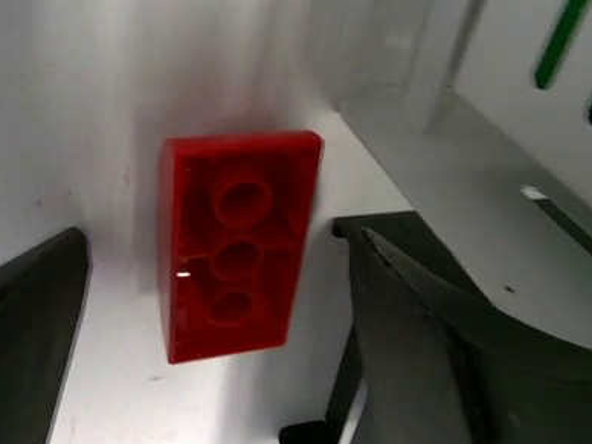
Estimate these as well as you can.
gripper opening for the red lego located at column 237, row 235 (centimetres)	3.1
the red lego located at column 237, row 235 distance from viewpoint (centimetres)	13.4
